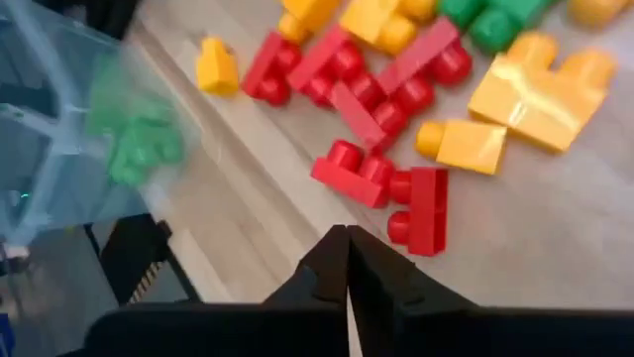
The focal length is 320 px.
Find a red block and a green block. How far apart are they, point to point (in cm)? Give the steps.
Red block: at (358, 177), depth: about 25.1 cm
Green block: at (493, 30), depth: about 21.0 cm
Gap across the image: about 12.9 cm
Depth gap = 25.1 - 21.0 = 4.1 cm
Straight-line distance = sqrt(gap across the image^2 + depth gap^2) = sqrt(12.9^2 + 4.1^2) = 13.5 cm
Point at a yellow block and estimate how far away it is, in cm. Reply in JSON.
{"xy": [542, 102], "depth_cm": 19.4}
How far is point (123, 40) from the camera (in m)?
0.479
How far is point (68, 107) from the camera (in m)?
0.261
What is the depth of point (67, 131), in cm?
26.3
